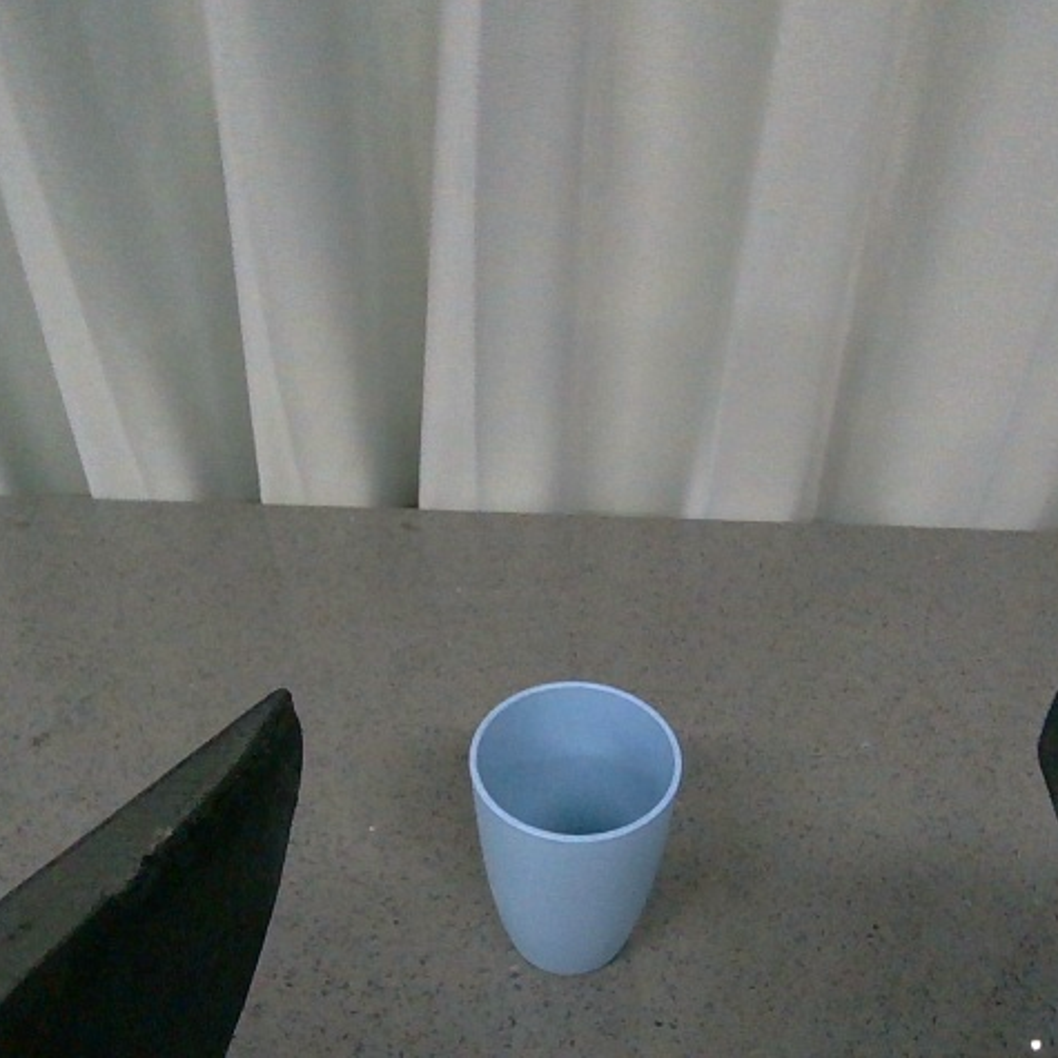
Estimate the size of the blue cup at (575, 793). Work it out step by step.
Physical size ≈ 11.3 cm
Endpoints: (575, 682), (575, 972)
Size in pixels = 972 − 682 = 290 px
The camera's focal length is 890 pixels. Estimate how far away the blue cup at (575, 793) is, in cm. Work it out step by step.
Depth = focal length × physical size / size in pixels = 890 × 11.3 / 290 = 34.7 cm
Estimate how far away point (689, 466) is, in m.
0.660
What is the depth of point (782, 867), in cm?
40.2
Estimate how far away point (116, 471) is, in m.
0.657
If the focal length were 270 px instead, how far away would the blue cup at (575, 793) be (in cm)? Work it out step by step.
Depth = focal length × physical size / size in pixels = 270 × 11.3 / 290 = 10.5 cm
